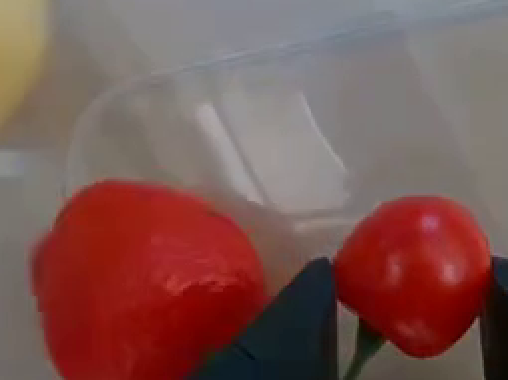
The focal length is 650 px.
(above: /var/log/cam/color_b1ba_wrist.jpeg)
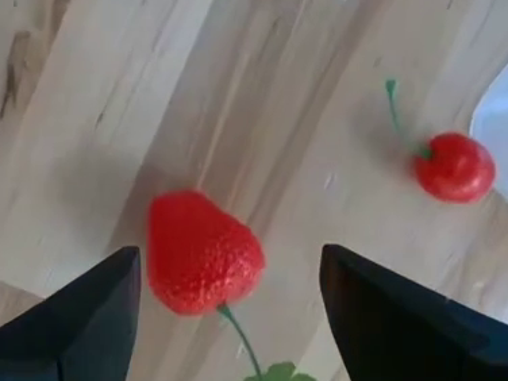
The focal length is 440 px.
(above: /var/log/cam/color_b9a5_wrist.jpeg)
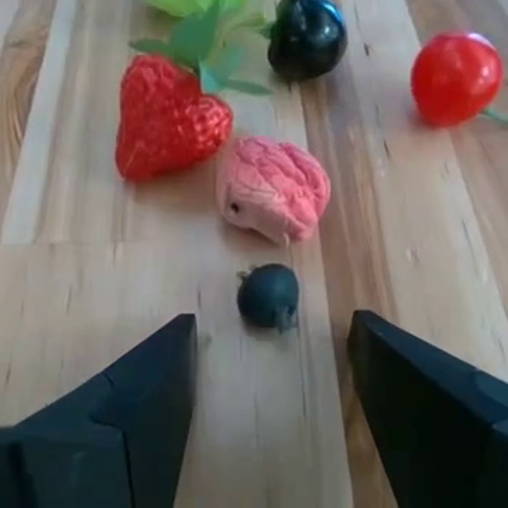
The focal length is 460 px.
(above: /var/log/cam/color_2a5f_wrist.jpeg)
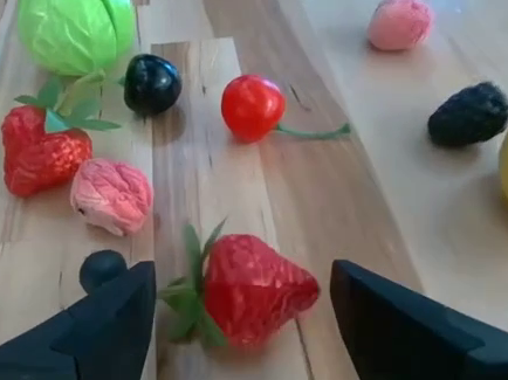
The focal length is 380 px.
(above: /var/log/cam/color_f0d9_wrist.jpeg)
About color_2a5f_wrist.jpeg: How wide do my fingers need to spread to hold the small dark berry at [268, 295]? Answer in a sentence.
The real width of the small dark berry at [268, 295] is roughly 1.4cm.
